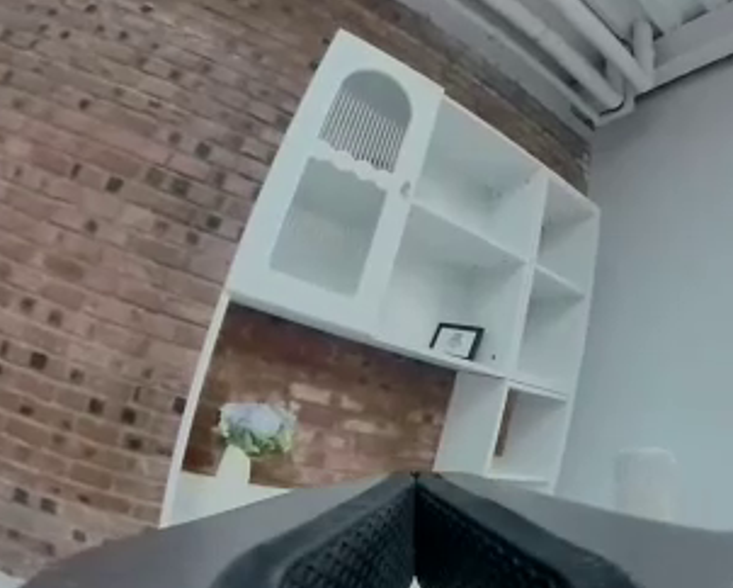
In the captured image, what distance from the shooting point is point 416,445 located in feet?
3.668

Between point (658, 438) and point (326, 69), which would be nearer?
point (326, 69)

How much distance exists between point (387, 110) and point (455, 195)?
44.4 cm

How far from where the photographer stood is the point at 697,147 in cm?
109.0

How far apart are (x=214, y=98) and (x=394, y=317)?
0.822 meters

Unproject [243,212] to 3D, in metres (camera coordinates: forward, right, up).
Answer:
(0.982, -0.338, 0.221)

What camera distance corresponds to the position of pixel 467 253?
1027 millimetres

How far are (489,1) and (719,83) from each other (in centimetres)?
108.5

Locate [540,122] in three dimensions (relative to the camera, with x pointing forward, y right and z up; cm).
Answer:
(148.5, 79.0, 80.3)

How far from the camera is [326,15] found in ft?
3.647

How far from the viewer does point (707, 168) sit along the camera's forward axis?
3.419 feet

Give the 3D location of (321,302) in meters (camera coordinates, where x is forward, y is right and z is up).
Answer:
(0.709, -0.087, -0.016)

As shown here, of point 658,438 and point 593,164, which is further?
point 593,164

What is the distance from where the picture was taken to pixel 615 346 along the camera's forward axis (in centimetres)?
124.6

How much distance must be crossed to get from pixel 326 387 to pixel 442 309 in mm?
421

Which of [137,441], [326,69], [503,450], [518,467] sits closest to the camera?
[326,69]

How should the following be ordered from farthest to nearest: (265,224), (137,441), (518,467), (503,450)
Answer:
1. (503,450)
2. (518,467)
3. (137,441)
4. (265,224)

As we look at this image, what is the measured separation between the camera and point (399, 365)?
1.116 metres

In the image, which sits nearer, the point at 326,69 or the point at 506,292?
the point at 326,69

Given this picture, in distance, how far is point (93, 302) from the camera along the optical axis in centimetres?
82.3

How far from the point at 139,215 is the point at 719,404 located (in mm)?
1798

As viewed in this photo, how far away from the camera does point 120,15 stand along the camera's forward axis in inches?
33.63

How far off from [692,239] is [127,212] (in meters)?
1.849
